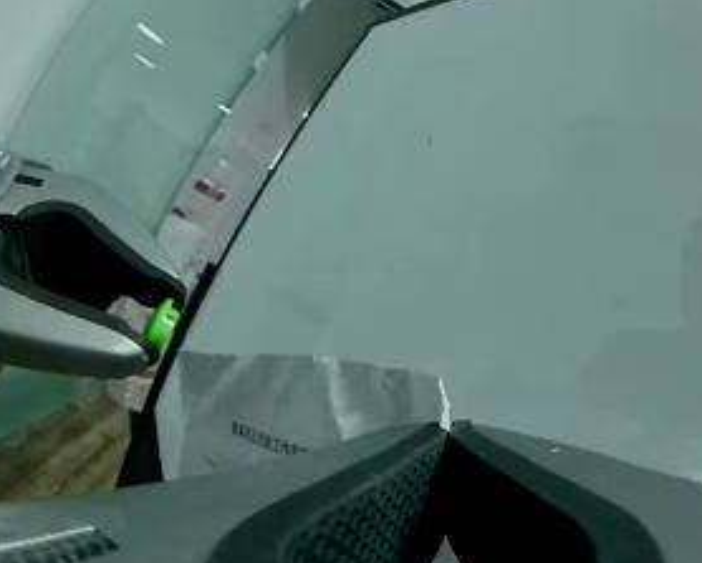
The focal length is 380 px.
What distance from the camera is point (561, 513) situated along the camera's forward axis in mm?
62

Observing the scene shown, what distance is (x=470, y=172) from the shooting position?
288 millimetres

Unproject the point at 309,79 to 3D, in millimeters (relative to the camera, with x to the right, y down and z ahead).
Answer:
(-282, -1137, 2044)

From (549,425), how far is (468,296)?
0.323 feet

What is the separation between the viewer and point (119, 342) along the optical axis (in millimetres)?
161

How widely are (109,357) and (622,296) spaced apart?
0.785 ft

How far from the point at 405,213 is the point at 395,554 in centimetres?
28.3

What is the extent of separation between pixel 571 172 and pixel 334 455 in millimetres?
218

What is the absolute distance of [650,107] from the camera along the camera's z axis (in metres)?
0.176

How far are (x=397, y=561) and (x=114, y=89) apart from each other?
4.366ft

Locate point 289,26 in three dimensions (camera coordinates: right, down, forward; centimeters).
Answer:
(-34.3, -115.7, 157.9)

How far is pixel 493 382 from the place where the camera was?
20.6 centimetres

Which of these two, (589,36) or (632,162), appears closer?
(632,162)

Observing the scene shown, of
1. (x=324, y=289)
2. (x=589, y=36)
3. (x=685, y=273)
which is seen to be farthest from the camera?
(x=324, y=289)

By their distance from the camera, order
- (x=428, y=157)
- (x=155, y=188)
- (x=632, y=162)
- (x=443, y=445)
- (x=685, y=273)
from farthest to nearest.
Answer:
(x=155, y=188) > (x=428, y=157) > (x=632, y=162) > (x=685, y=273) > (x=443, y=445)

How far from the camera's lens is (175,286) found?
7.46 inches

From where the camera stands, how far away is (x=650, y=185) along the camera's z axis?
0.543ft

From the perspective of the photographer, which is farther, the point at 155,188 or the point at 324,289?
the point at 155,188

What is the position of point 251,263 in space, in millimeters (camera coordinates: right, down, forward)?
(-153, -25, 598)

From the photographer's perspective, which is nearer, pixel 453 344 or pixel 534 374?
pixel 534 374

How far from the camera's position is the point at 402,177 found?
0.364 m

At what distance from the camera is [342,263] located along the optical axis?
15.29 inches

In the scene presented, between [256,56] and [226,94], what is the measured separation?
217 millimetres
